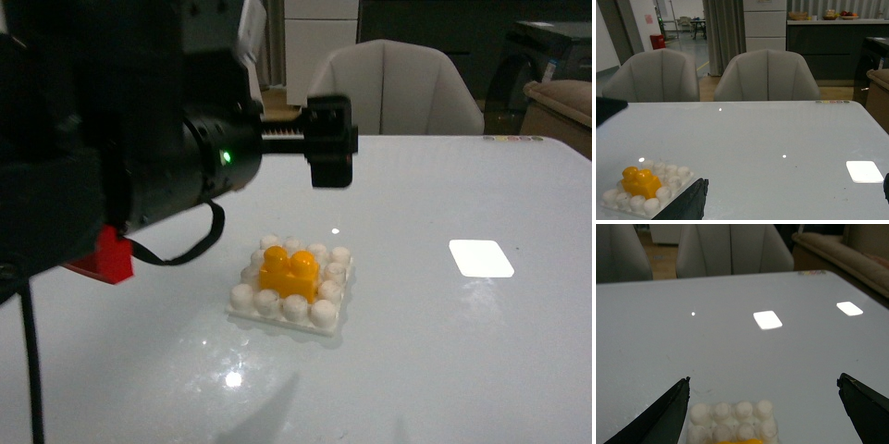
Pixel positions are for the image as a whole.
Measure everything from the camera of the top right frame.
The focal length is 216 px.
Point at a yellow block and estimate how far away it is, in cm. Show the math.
Pixel: (640, 181)
Endpoints: (622, 179), (660, 186)
Span in pixels = √((660 - 622)² + (186 - 179)²) = 39 px
True span ≈ 7.3 cm
Distance from the camera = focal length × true span / span in pixels = 216 × 7.3 / 39 = 40.4 cm
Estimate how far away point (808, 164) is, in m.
0.536
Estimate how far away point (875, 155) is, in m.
0.564
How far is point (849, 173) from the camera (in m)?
0.505
